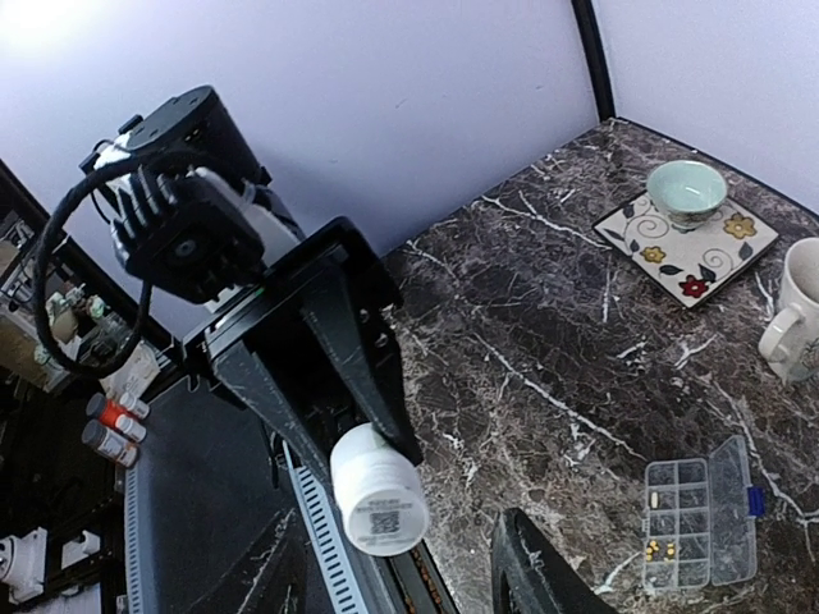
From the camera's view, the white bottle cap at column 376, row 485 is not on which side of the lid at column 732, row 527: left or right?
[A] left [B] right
B

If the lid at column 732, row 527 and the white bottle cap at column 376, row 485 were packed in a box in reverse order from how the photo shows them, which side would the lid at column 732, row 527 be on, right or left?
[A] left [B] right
A

